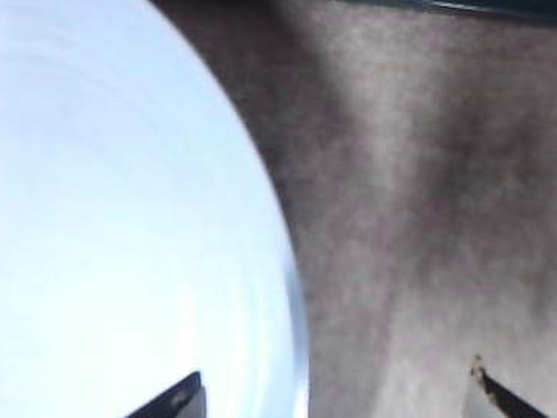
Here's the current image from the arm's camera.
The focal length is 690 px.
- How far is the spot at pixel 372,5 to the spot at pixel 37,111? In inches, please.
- Around 4 inches
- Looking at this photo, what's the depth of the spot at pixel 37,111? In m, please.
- Around 0.19 metres
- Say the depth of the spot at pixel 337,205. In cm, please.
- Around 16 centimetres
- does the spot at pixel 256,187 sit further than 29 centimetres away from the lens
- Nope
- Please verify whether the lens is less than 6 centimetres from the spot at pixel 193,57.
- Nope
